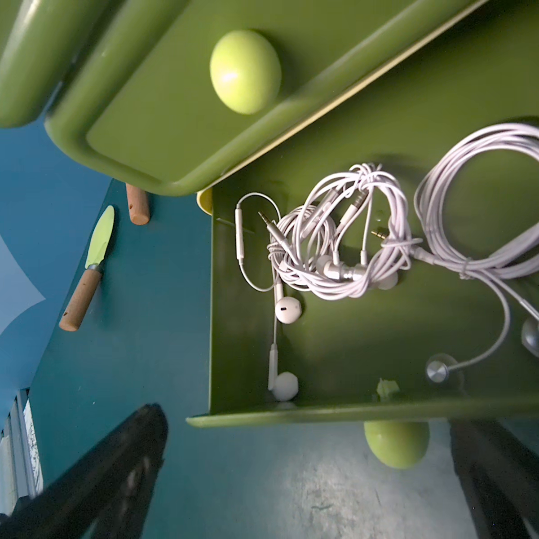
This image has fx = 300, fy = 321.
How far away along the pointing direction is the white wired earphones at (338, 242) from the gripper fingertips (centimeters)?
10.3 centimeters.
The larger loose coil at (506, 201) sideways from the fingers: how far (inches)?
That's 3.4 inches right.
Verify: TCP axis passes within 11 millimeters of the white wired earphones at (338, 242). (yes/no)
no
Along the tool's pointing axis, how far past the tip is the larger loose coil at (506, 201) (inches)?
Roughly 2.5 inches ahead of the tips.
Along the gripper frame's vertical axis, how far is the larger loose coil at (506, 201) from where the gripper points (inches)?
It's 2.0 inches up in the gripper's frame.
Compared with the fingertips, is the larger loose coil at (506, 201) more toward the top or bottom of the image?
The larger loose coil at (506, 201) is closer to the top edge than the fingertips.
